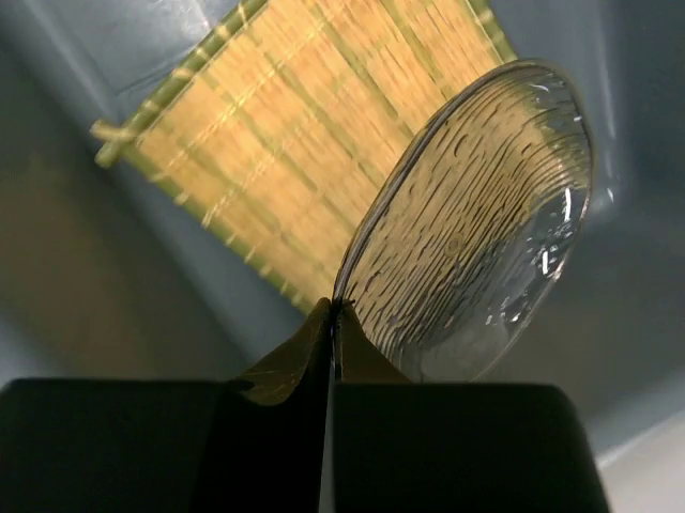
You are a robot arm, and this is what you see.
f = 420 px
Depth of the smoky-grey saucer at x=482, y=224 from the viewer? Report lengths in cm. Answer in a sentence.
I'd estimate 15.9 cm.
If I drew a straight line from the smoky-grey saucer at x=482, y=224 to the point at x=47, y=367, how long would it be? Report lengths in cm. Tell me briefly.
Just about 16.2 cm.
Of the point at x=329, y=232 and the point at x=74, y=137, which is a longer way from the camera? Answer in a sentence.
The point at x=329, y=232 is farther.
How much distance lies between the point at x=224, y=227 and the point at x=74, y=137, point to point? Report lengths in cm. Answer in a sentence.
That's roughly 9.3 cm.
Which of these two is further from the camera: the point at x=224, y=227, the point at x=111, y=246? Answer in a sentence.
The farther one is the point at x=224, y=227.
What depth does the camera see the point at x=239, y=236 at? Report lengths in cm. Tell me briefly.
Somewhere near 26.7 cm.
